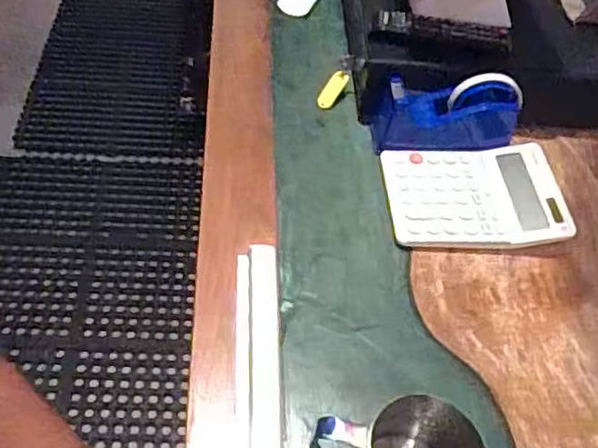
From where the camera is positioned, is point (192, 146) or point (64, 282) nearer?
point (64, 282)

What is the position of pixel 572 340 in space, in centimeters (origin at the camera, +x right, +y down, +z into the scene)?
(26.3, 11.1, 65.5)

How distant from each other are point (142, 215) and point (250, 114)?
41.40 inches

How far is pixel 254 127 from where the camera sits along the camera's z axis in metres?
0.80

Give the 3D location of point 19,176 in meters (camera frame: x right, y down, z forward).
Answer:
(-0.809, -0.136, 1.781)

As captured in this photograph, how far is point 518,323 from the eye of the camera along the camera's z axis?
2.159 ft

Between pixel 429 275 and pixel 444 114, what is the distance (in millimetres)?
198

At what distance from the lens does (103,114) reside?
205.0cm

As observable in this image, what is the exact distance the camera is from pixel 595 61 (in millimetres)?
798

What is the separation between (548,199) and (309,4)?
471 mm

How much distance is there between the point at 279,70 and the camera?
88.0cm

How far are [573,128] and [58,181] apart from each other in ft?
4.66

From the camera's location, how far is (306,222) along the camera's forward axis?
726 millimetres

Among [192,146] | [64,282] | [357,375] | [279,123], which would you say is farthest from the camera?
[192,146]

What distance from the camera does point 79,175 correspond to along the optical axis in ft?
5.99

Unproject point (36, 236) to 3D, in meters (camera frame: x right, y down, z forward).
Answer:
(-0.721, 0.036, 1.705)

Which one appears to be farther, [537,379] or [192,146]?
[192,146]

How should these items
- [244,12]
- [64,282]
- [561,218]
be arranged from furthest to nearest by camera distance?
[64,282] → [244,12] → [561,218]

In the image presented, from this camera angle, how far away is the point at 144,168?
1862 millimetres

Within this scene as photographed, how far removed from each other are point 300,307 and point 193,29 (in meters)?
1.68

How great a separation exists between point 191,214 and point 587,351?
1.29 m

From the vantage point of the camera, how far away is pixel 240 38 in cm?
94.8
